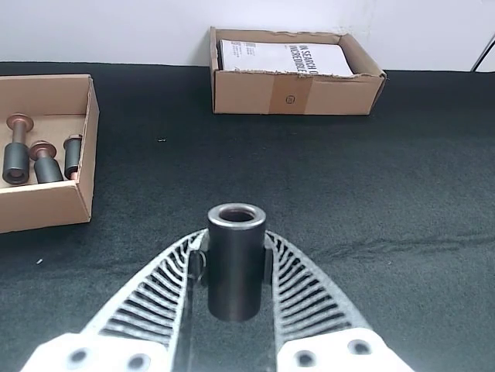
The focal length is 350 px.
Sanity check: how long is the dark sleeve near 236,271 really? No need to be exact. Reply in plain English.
The object referred to as the dark sleeve near 236,271 is roughly 4 centimetres long.
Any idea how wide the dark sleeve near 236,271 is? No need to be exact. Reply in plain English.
The dark sleeve near 236,271 measures 2 centimetres across.
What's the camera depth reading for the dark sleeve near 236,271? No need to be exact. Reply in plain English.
The dark sleeve near 236,271 has a depth from the camera of 12 centimetres.
